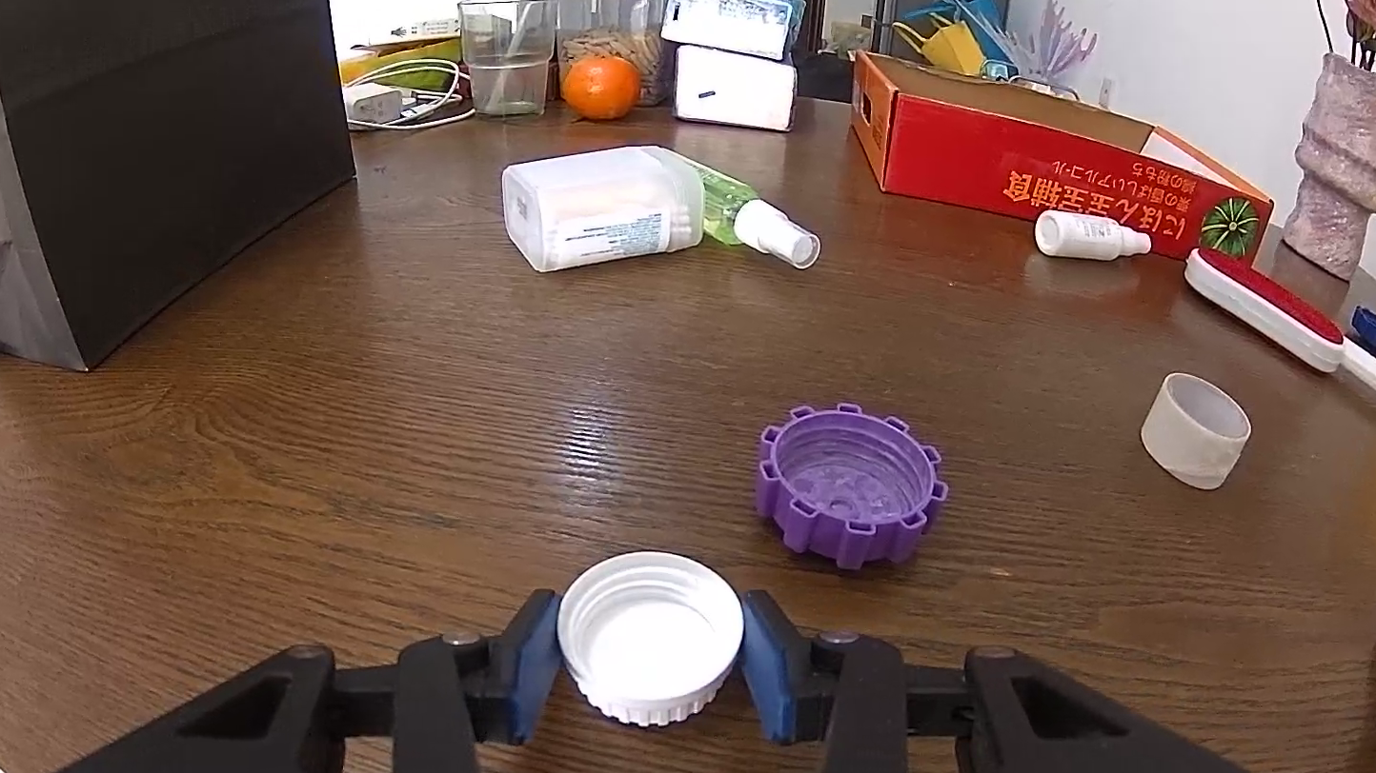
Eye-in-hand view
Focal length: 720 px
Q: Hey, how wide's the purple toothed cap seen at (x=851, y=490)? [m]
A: 0.051 m.
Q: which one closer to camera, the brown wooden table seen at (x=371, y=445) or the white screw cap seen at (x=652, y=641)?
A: The white screw cap.
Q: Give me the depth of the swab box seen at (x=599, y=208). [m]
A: 0.308 m.
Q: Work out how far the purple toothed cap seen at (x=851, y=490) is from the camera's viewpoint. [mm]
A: 198 mm.
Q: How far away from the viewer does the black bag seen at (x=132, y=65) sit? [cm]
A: 23.2 cm.
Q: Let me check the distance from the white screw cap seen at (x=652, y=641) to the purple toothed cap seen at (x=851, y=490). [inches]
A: 3.2 in.
